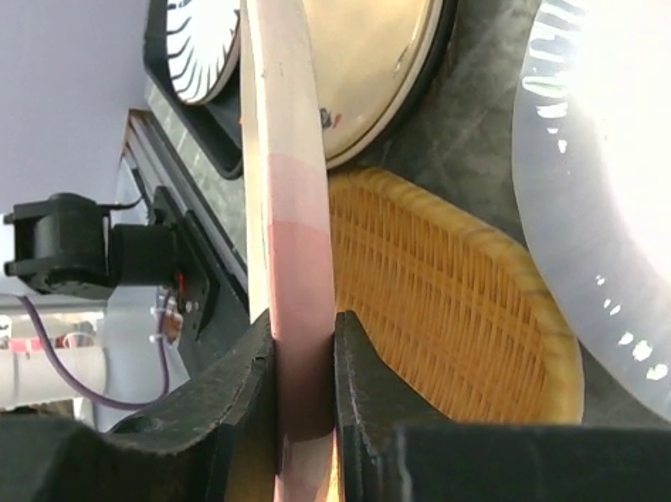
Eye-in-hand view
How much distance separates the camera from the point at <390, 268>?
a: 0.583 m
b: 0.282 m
b
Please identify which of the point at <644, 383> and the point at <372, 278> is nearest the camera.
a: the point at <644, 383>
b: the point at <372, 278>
a
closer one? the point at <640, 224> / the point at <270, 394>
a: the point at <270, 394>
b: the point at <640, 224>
a
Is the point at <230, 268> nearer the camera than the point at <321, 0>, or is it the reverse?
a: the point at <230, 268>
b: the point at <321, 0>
b
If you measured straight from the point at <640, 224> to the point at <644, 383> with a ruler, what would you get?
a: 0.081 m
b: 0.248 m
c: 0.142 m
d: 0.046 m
d
